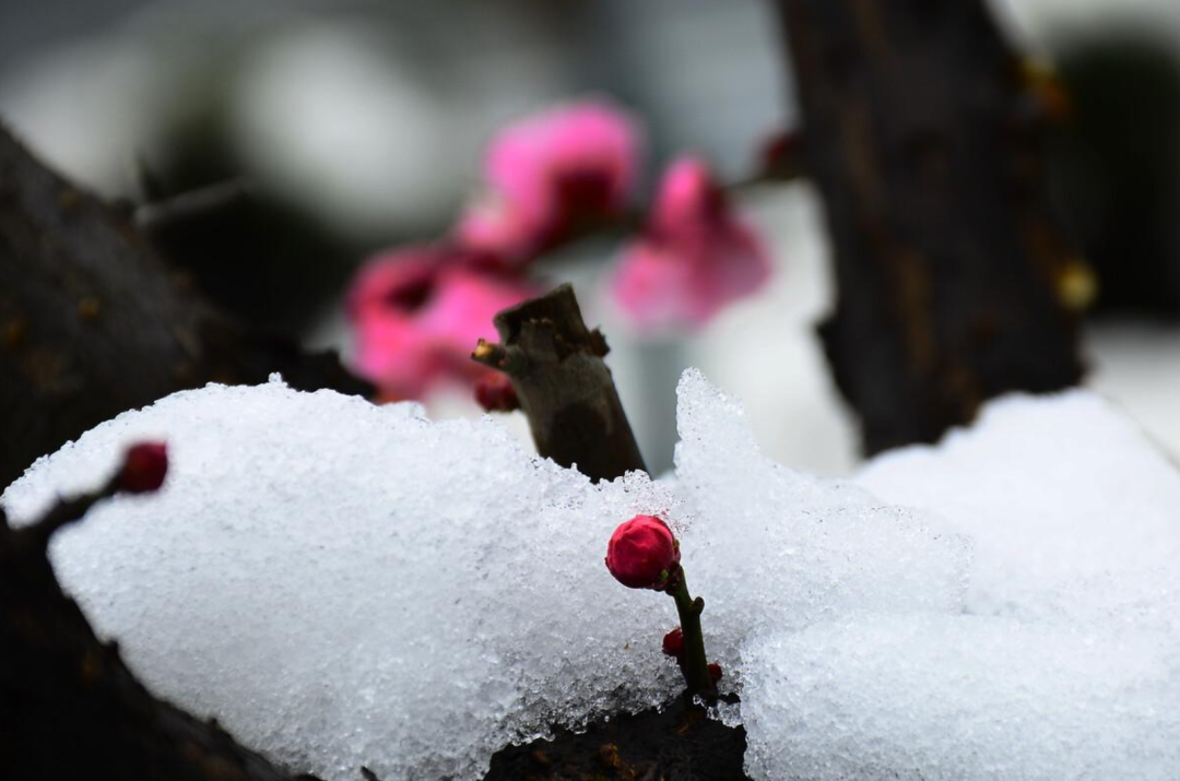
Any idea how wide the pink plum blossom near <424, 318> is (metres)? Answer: 0.024 m
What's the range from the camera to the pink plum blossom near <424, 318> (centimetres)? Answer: 24.8 cm
